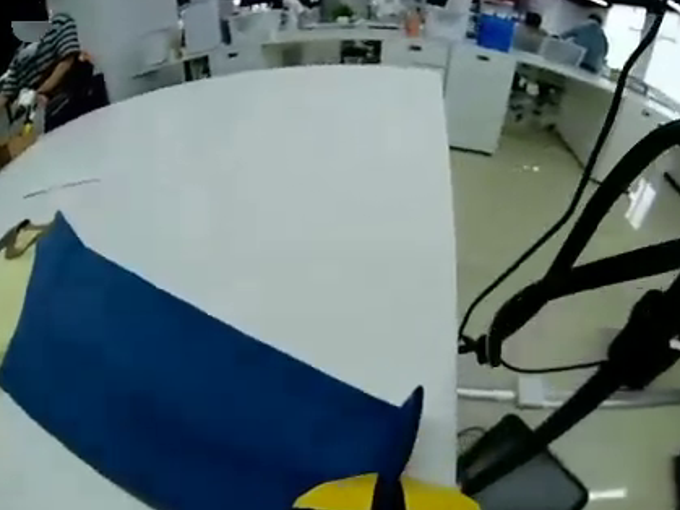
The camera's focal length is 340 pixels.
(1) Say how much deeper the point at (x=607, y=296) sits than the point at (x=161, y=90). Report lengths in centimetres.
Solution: 28
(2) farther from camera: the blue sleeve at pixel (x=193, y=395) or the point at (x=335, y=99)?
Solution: point at (x=335, y=99)
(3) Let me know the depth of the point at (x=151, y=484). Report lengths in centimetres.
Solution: 10
